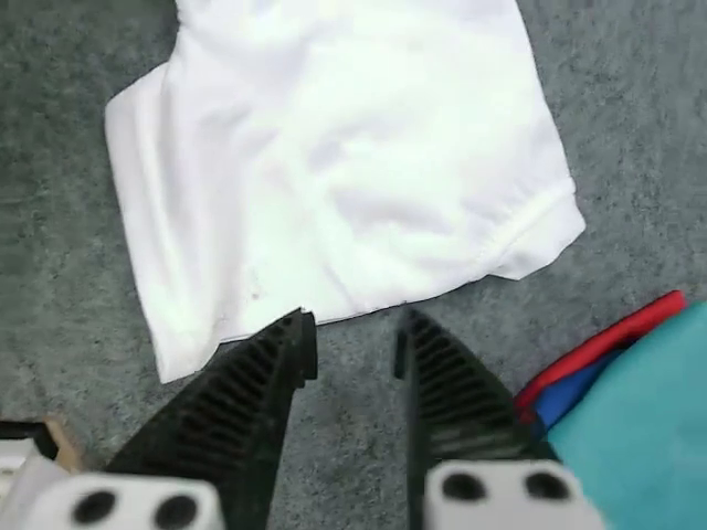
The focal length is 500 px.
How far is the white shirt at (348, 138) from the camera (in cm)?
24.5
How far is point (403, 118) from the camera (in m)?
0.241
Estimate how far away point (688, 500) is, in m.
0.252
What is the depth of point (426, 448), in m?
0.085
